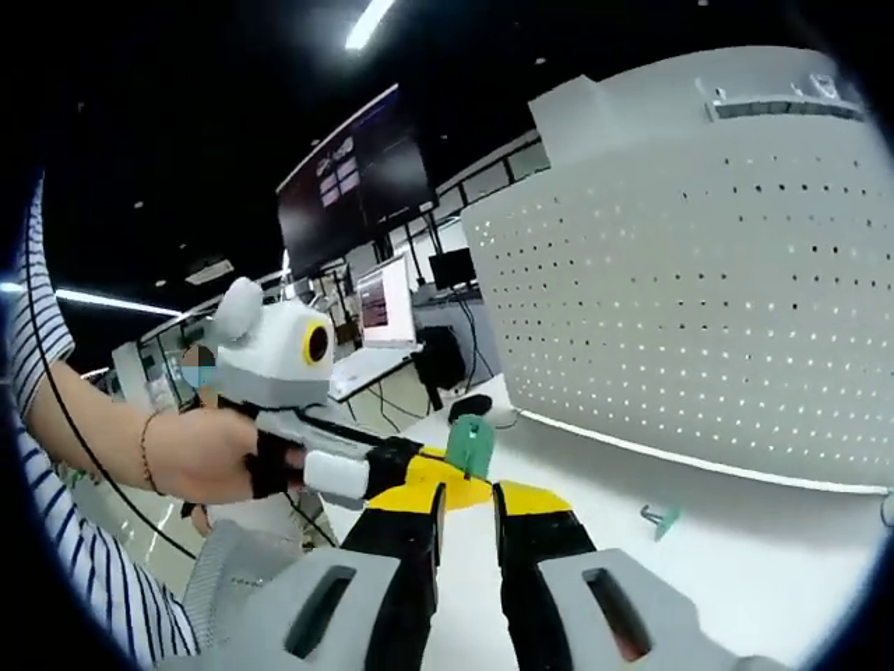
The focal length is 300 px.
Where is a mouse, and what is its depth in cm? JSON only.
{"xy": [479, 404], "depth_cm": 59.5}
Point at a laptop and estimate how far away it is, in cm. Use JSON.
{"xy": [383, 287], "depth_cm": 82.3}
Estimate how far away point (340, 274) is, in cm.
411.7
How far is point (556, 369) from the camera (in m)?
0.419
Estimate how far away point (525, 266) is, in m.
0.393
